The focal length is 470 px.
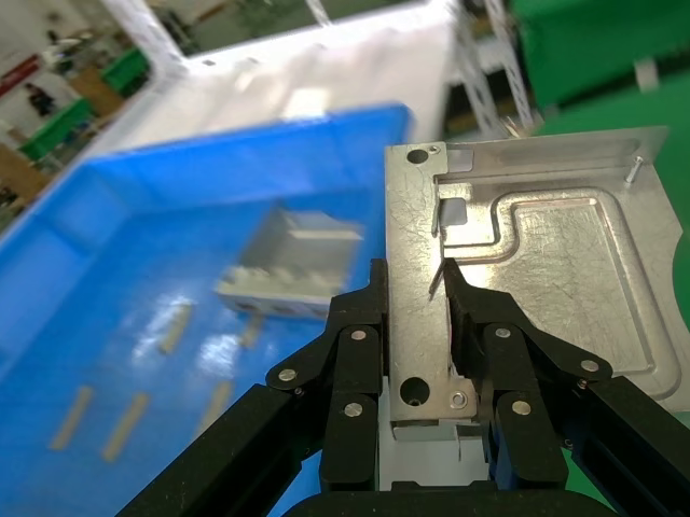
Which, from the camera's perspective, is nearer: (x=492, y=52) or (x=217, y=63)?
(x=217, y=63)

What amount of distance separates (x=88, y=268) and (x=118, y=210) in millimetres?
74

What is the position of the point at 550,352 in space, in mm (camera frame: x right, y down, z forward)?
(50, 23, 110)

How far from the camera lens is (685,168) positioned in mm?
565

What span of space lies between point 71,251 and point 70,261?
1.0 centimetres

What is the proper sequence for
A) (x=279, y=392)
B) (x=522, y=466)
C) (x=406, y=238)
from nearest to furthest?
(x=522, y=466) → (x=279, y=392) → (x=406, y=238)

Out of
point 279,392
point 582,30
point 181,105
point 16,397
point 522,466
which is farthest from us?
point 582,30

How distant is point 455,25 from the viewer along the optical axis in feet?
1.794

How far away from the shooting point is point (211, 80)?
0.770m

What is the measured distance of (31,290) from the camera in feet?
1.494

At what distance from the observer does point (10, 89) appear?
3.978 meters

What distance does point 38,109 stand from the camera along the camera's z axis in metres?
4.114

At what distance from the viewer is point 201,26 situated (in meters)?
3.728

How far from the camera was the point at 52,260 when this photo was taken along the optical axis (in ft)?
1.556

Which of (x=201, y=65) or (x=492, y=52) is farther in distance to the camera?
(x=492, y=52)

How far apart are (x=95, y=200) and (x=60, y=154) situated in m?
3.643

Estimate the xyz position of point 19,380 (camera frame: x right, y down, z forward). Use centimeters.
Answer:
(-27.7, 10.5, 42.0)

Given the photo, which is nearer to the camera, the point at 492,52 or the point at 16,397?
the point at 16,397

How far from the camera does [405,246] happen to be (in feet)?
0.538

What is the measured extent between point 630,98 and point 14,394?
2.824 ft

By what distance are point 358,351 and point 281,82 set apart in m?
0.619

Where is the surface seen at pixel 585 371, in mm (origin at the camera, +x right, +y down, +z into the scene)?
(55, 26, 102)

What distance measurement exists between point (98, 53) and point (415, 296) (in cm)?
478.4
